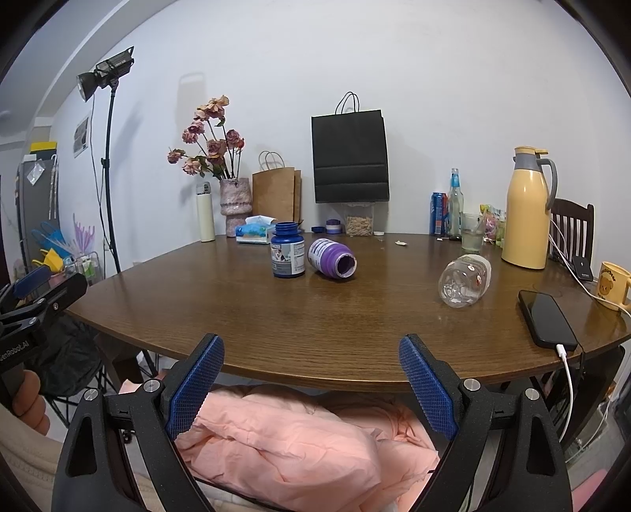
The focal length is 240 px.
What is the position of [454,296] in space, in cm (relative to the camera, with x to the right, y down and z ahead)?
(20.0, 4.2, 29.8)

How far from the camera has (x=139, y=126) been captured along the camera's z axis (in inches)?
38.81

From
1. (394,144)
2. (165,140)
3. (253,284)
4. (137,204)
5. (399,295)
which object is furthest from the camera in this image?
(137,204)

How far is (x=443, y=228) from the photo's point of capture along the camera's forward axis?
811mm

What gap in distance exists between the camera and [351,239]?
0.785 m

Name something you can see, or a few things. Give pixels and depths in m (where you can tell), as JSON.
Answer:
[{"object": "cup", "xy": [465, 285], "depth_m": 0.289}, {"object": "dark phone", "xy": [546, 319]}]

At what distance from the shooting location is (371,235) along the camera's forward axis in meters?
0.835

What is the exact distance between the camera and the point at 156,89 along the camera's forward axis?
0.898 metres

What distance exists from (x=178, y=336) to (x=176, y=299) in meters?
0.131

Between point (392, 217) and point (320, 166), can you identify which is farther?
point (392, 217)

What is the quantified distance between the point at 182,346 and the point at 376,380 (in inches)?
8.37

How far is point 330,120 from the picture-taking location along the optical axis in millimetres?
726

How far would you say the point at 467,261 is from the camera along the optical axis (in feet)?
0.974

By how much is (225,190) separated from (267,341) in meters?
0.778

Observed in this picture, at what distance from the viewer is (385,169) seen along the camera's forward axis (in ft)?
2.353

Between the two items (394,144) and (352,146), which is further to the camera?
(394,144)

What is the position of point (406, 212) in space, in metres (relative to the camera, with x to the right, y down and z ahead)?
(0.364, -0.206, 0.871)

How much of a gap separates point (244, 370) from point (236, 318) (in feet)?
0.343
